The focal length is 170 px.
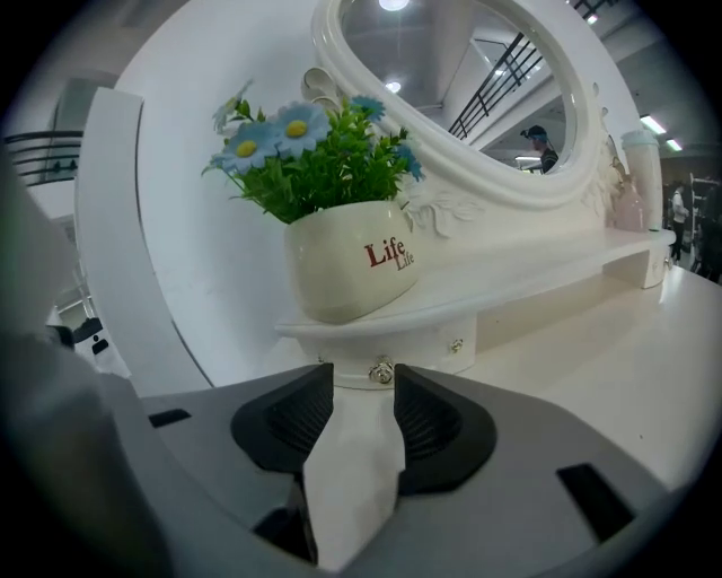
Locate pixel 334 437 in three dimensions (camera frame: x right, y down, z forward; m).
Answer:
(-0.022, 0.124, 0.111)

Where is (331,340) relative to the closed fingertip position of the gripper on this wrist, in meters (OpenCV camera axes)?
(-0.017, -0.009, 0.024)

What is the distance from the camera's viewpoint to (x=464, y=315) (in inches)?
4.20

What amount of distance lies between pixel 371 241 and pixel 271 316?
0.302 metres

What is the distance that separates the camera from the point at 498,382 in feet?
0.373

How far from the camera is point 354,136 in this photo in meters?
0.107

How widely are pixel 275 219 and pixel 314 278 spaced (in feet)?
0.699

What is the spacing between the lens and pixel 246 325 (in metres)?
0.347

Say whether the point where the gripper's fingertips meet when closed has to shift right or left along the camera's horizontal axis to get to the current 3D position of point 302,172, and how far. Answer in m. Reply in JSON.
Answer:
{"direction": "left", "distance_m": 0.032}

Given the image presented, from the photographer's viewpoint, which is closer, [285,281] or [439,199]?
[439,199]

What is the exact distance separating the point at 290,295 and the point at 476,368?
0.982 ft

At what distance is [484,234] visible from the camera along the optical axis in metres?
0.199

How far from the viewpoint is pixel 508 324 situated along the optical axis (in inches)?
6.72

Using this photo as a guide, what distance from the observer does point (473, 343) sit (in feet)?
0.423

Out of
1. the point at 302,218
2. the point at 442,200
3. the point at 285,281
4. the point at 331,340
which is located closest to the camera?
the point at 302,218

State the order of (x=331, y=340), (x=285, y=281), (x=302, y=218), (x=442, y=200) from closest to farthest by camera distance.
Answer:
(x=302, y=218) → (x=331, y=340) → (x=442, y=200) → (x=285, y=281)

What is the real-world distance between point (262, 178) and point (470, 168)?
225 mm

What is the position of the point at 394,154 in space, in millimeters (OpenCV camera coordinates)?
(27, -108, 119)

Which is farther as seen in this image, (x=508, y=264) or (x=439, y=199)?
(x=439, y=199)

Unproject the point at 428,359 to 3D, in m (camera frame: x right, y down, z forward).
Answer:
(0.052, 0.059, 0.124)

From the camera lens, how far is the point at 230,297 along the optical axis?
33.1 cm

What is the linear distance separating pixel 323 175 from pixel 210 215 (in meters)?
0.352

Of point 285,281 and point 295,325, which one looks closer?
point 295,325

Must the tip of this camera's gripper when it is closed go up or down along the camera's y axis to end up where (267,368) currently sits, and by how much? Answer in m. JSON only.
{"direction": "down", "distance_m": 0.072}

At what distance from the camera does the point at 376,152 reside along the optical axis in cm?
12.1

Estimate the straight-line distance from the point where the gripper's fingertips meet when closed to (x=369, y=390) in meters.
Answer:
0.062

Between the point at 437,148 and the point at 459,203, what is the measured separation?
2.96 inches
